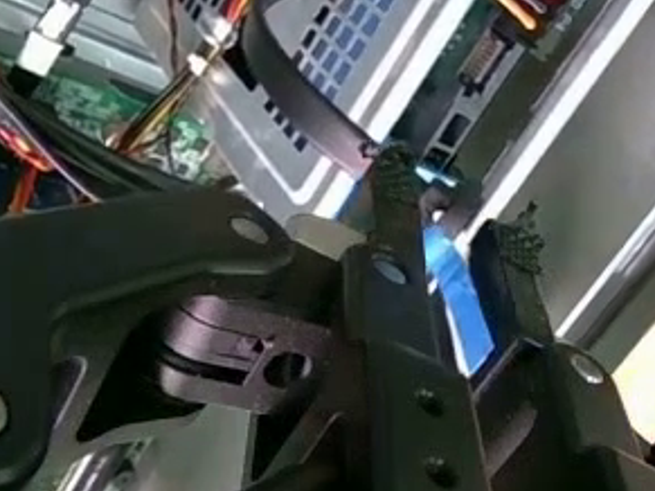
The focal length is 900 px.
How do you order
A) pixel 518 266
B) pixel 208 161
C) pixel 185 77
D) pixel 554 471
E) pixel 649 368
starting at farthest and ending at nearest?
1. pixel 649 368
2. pixel 208 161
3. pixel 185 77
4. pixel 518 266
5. pixel 554 471

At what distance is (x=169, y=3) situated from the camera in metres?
0.277

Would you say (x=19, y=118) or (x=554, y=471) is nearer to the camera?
(x=554, y=471)

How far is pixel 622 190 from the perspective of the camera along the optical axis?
0.258 m

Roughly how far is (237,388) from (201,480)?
293 millimetres

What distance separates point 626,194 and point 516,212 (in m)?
0.044

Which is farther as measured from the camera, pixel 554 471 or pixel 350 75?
pixel 350 75

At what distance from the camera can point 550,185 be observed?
0.926 feet

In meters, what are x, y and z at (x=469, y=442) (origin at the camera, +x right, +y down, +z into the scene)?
(0.014, 0.020, 0.087)

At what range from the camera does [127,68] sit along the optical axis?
1.040 feet

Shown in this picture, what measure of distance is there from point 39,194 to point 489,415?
0.193 meters

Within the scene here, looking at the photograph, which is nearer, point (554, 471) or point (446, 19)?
point (554, 471)

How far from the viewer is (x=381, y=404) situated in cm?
8.7

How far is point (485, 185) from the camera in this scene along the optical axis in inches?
8.51

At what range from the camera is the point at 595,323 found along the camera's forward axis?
0.242m

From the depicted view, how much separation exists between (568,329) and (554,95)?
6.8 centimetres

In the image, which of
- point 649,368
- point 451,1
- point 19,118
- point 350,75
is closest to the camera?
point 451,1

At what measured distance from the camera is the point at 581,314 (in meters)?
0.240

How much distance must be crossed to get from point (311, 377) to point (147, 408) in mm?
21

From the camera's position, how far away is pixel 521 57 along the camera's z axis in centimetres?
19.7

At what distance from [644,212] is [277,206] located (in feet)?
0.313

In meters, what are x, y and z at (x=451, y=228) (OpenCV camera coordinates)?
(0.029, -0.004, 0.210)

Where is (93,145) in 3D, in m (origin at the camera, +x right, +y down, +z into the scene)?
(-0.064, -0.027, 0.251)
